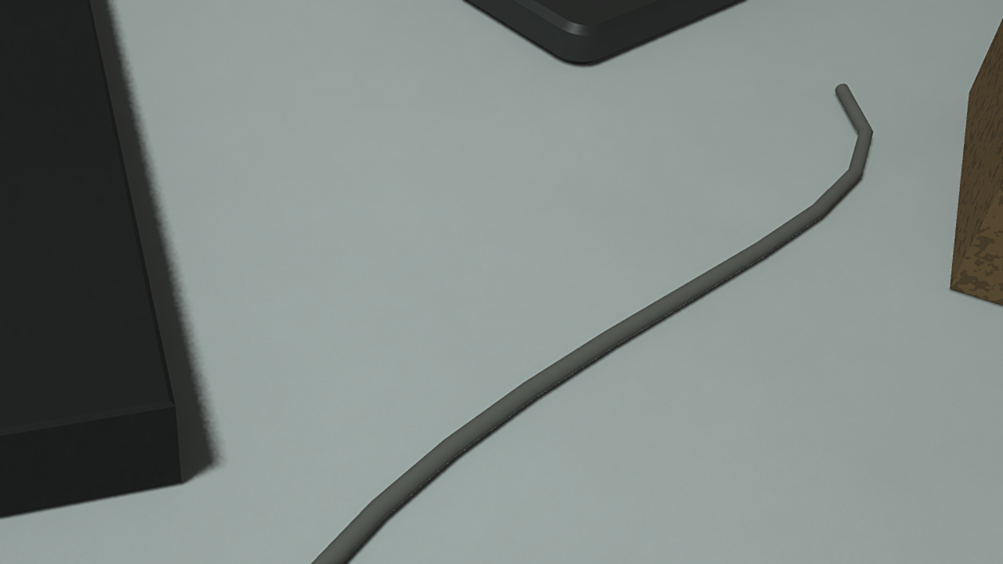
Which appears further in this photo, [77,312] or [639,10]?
[639,10]

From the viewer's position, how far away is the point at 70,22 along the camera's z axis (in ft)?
0.878

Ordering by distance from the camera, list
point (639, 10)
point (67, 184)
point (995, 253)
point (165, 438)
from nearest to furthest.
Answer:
point (165, 438), point (67, 184), point (995, 253), point (639, 10)

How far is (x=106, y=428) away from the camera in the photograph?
18.5cm

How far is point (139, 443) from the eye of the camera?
190 mm

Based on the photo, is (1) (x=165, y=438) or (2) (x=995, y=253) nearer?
(1) (x=165, y=438)

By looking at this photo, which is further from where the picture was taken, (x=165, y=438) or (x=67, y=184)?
(x=67, y=184)

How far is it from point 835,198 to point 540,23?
9.3 centimetres

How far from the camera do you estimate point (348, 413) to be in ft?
0.713

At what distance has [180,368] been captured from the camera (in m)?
0.220

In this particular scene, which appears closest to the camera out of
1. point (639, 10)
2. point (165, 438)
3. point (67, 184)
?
point (165, 438)

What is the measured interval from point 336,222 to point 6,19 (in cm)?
8.8

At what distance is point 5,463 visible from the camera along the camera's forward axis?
0.183 metres

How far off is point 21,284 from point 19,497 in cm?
3.7

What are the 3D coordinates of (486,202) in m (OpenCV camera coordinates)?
(-0.004, -0.018, 0.271)

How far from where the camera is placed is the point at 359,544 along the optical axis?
0.194m

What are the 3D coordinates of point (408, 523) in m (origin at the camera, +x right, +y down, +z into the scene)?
(-0.016, 0.041, 0.201)

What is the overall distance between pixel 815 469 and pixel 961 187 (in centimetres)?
11.1

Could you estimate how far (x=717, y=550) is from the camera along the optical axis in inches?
8.06

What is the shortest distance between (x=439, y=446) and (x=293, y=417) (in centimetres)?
2.8

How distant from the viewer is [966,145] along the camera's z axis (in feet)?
1.019

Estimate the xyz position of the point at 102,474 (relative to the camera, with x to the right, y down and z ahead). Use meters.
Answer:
(-0.065, 0.031, 0.192)

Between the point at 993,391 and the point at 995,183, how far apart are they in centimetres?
4.6
